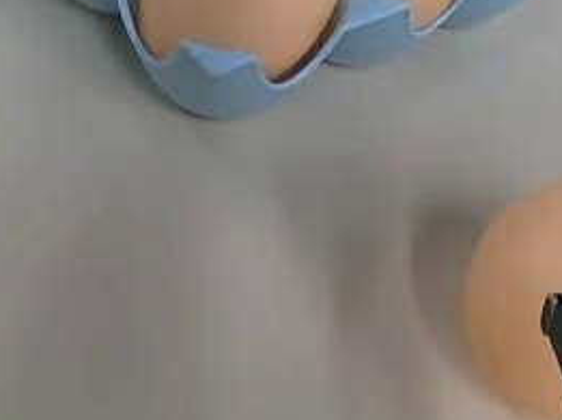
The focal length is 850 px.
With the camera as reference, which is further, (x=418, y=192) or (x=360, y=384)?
(x=418, y=192)

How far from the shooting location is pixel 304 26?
20.0cm

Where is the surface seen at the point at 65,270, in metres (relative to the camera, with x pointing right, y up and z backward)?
(-0.045, -0.013, -0.176)

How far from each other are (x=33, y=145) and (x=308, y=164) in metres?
0.068

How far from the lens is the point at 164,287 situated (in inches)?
6.99

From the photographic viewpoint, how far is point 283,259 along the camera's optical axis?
190 mm

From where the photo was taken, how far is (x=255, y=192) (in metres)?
0.206

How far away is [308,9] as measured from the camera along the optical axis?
0.199m

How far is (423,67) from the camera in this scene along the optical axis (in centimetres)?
25.9

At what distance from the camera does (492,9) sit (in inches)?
10.02

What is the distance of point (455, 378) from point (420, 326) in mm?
14

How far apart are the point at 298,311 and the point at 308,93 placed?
0.080 metres

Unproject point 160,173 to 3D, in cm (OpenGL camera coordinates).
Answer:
(-2.9, 0.9, -20.5)

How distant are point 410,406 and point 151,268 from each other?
6.1cm

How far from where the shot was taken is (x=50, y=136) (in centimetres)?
20.8

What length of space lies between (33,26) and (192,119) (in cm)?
5.9

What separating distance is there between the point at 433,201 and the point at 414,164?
0.014 meters

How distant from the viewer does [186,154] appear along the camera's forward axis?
212 mm

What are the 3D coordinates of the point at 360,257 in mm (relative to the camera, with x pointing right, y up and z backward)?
(18, -11, -195)
